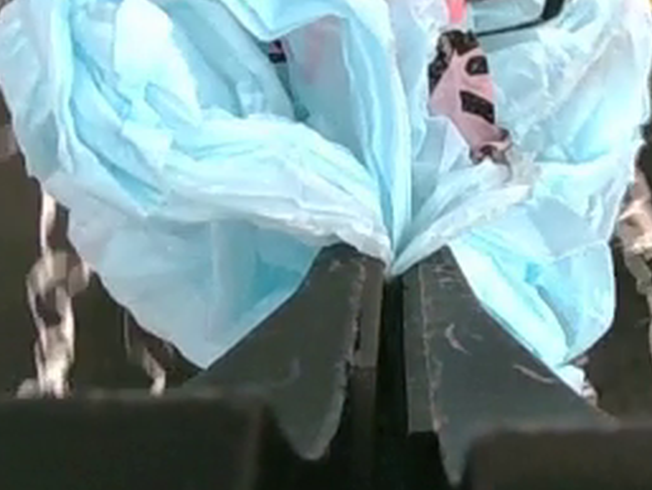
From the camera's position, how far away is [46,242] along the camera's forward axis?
477mm

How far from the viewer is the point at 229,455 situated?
0.04 metres

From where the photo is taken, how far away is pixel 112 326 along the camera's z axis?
1.532 feet

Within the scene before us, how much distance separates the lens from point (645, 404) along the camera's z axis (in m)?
0.46

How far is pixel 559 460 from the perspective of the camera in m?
0.04

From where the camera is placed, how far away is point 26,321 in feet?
1.53

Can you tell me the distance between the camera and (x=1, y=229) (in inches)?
18.83

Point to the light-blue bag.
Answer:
[310,13]

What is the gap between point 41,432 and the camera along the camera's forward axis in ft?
0.12
